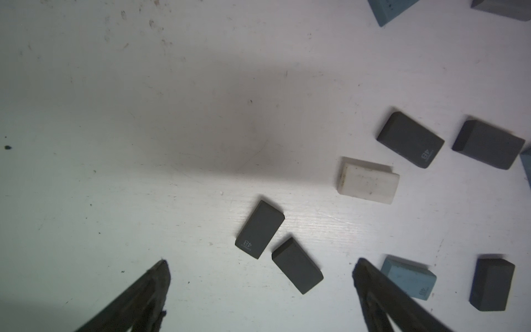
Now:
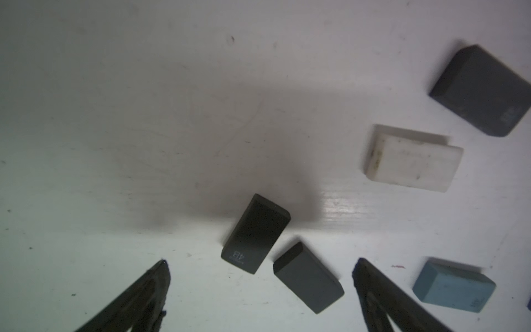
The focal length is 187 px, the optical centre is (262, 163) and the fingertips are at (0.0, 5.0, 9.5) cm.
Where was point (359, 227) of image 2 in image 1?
[334, 228]
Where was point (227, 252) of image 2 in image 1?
[239, 241]
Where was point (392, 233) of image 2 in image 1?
[358, 234]
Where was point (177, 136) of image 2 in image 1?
[211, 159]
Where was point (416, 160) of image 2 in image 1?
[368, 181]
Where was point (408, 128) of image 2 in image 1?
[364, 160]
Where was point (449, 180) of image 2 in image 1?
[392, 196]
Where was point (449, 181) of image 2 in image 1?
[392, 196]
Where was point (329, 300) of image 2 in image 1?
[312, 284]
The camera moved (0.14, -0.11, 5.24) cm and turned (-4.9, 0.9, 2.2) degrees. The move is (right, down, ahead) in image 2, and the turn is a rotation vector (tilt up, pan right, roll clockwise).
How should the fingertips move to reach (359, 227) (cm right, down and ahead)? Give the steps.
In image 1: (334, 228)
Lens distortion: small
With the camera's turn undone = (334, 228) rotated by (4.9, -0.9, -2.2) degrees = (331, 208)
Disparity in x = 331 - 359 = -28 px
Pixels from centre = 331 - 262 = 69 px
Depth = (focal length · move right - pixels from centre · move ahead) / disparity = (187 · 0.14 - 69 · 5.24) / (-28) = (26.18 - 361.56) / (-28) = -335.38 / (-28) = 12.0 cm
Right of the camera ≈ 6.2 cm
Down from the camera ≈ 3.8 cm
Offset = (right, down, depth) - fingertips = (6.2, 3.8, 12.0) - (0.0, 5.0, 9.5) = (6.2, -1.2, 2.5) cm
Would the fingertips close on that exact spot? no
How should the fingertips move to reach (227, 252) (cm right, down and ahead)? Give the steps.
In image 1: (239, 241)
Lens distortion: small
With the camera's turn undone = (239, 241) rotated by (4.9, -0.9, -2.2) degrees = (239, 224)
Disparity in y = 224 - 252 = -28 px
Pixels from centre = 224 - 163 = 61 px
Depth = (focal length · move down - pixels from centre · move ahead) / disparity = (187 · (-0.11) - 61 · 5.24) / (-28) = (-20.57 - 319.64) / (-28) = -340.21 / (-28) = 12.2 cm
Right of the camera ≈ -2.3 cm
Down from the camera ≈ 5.4 cm
Offset = (right, down, depth) - fingertips = (-2.3, 5.4, 12.2) - (0.0, 5.0, 9.5) = (-2.3, 0.4, 2.7) cm
Would the fingertips close on that exact spot? no
